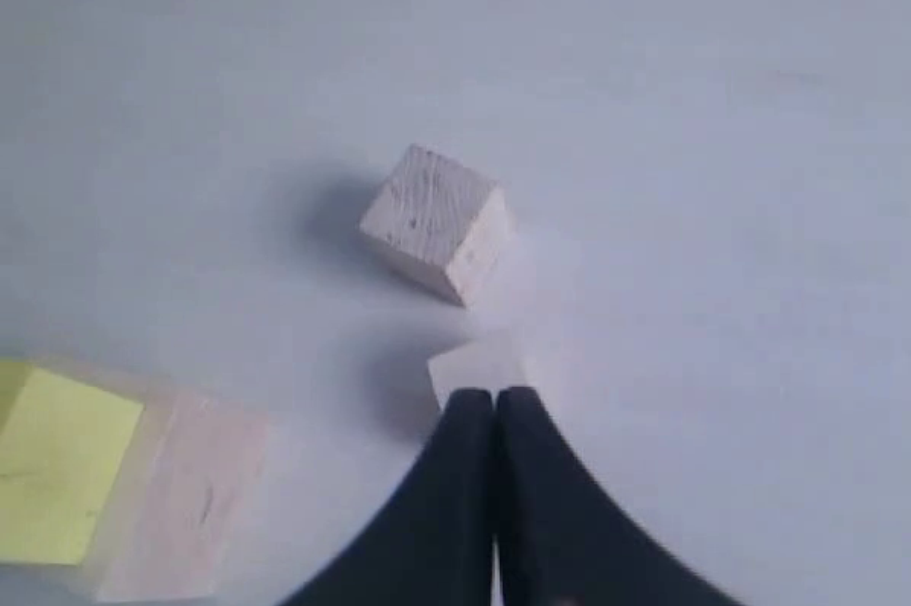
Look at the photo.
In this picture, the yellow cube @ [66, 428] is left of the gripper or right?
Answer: It's left for the yellow cube @ [66, 428].
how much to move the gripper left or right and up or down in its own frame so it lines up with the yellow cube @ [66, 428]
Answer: Move 0.146 metres left and 0.081 metres down.
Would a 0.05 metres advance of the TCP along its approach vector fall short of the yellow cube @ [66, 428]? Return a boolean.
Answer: True
